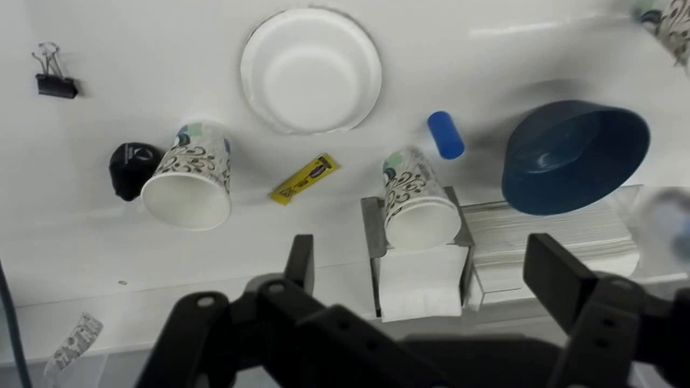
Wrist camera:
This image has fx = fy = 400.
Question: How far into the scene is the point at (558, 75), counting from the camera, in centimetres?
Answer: 47.4 centimetres

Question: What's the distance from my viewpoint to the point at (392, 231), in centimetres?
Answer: 46.5 centimetres

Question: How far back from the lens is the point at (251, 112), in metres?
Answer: 0.477 metres

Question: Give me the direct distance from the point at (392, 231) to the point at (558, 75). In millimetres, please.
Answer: 274 millimetres

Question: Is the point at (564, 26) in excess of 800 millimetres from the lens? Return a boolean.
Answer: False

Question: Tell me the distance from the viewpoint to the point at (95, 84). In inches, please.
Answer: 17.1 inches

